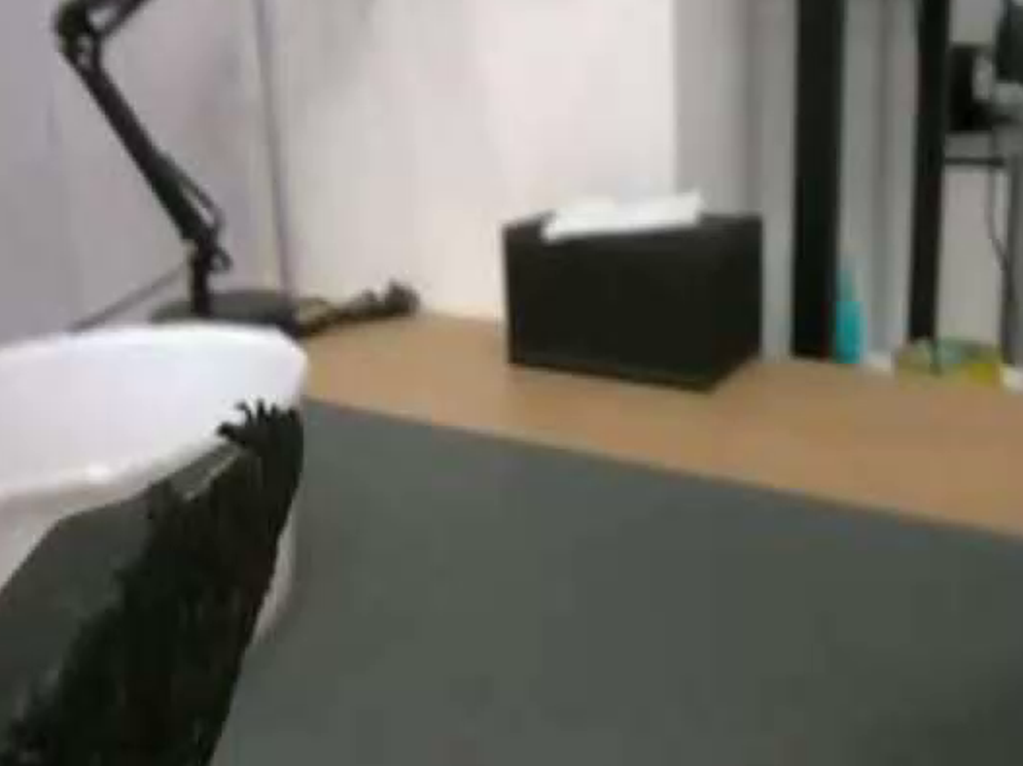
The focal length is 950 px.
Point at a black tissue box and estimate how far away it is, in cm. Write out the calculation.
Location: (654, 308)
Endpoints: (506, 302), (761, 302)
Apparent size = 761 - 506 = 255 px
Actual size ≈ 22.4 cm
Distance from the camera = focal length × actual size / apparent size = 950 × 22.4 / 255 = 83.5 cm
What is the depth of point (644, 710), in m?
0.418
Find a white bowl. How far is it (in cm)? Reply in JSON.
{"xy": [109, 409], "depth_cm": 53.5}
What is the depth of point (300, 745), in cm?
41.1
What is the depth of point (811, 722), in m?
0.407
